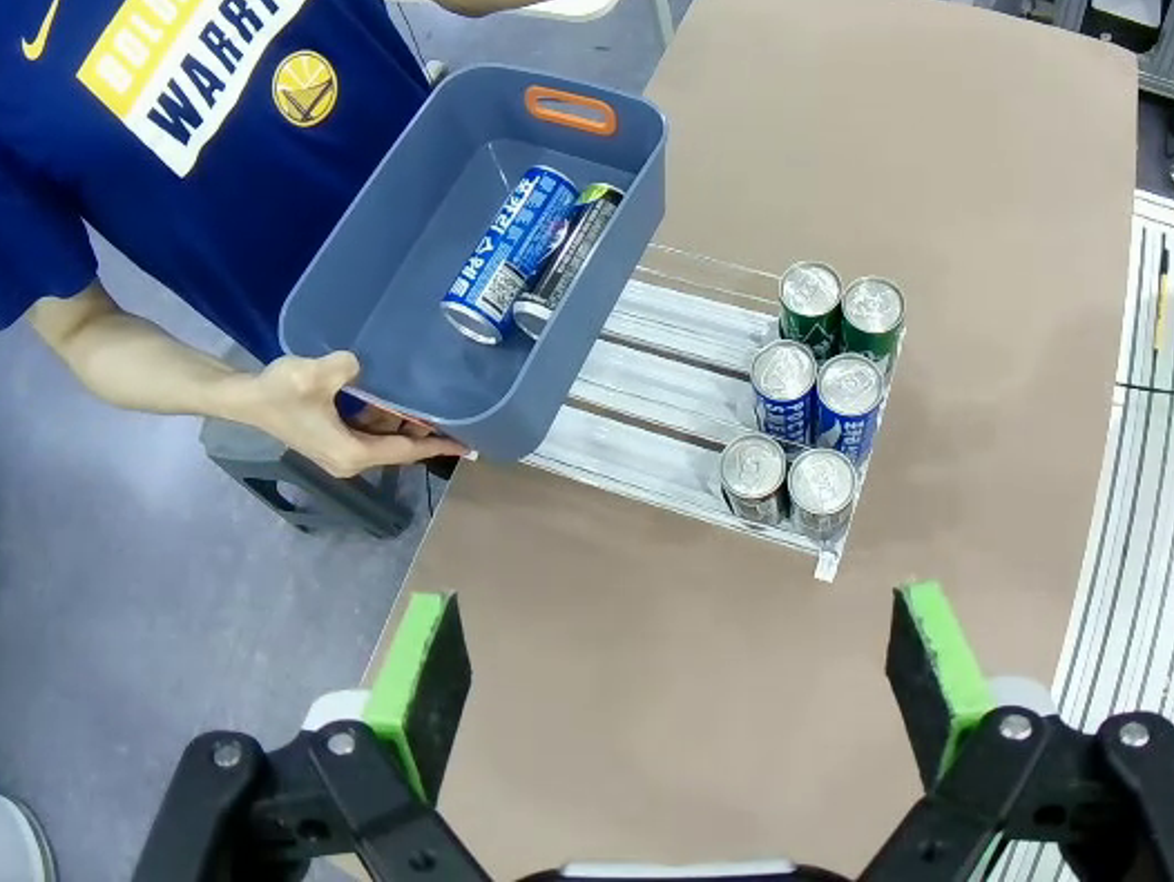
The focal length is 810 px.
distance from the dark can at (x=594, y=211) to the blue can at (x=525, y=233) is roughly 5.6 centimetres
For the blue can at (x=525, y=233), the width is 4.7 centimetres.
The longest visible dimension of the blue can at (x=525, y=233) is 13.5 centimetres.
The blue can at (x=525, y=233) is at a depth of 56.1 centimetres.
